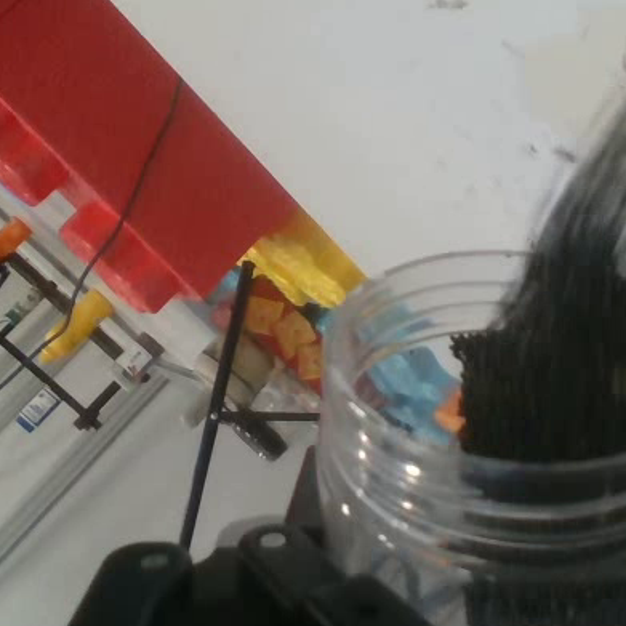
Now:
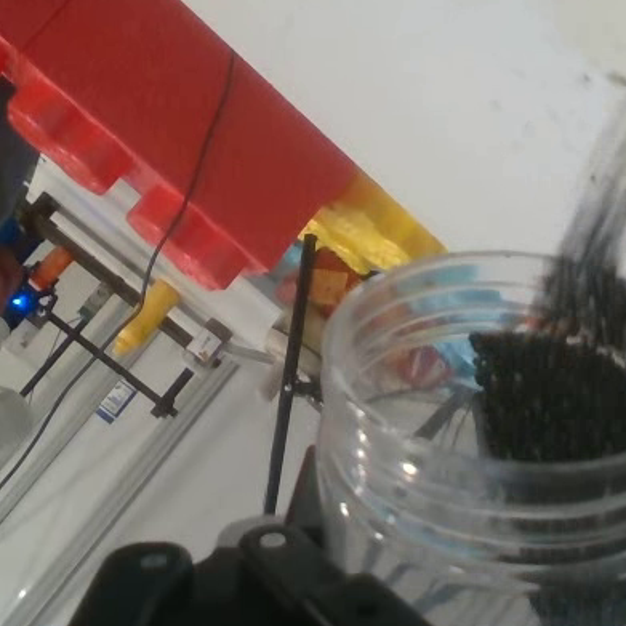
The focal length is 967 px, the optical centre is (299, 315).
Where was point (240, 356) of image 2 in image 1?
[172, 371]
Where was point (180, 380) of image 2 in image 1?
[106, 392]
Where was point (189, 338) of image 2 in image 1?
[119, 350]
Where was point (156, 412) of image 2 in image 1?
[79, 423]
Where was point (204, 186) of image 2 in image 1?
[141, 207]
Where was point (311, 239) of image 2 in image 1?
[249, 266]
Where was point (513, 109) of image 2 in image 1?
[458, 169]
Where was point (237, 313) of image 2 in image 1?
[171, 329]
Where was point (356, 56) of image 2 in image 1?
[303, 98]
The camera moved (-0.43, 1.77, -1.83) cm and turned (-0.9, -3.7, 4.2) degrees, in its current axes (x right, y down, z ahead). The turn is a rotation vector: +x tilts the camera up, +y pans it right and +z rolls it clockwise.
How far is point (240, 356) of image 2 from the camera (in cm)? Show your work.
In image 1: (172, 371)
Lens distortion: small
With the camera's turn undone = (172, 371) rotated by (0.9, 3.7, -4.2) degrees = (239, 362)
Disparity in y = 362 - 356 = 6 px, too small to triangulate
Depth: about 252.5 cm
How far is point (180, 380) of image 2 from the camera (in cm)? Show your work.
In image 1: (106, 392)
Lens distortion: small
With the camera's turn undone = (106, 392) rotated by (0.9, 3.7, -4.2) degrees = (176, 388)
Disparity in y = 388 - 380 = 8 px, too small to triangulate
Depth: about 221.5 cm
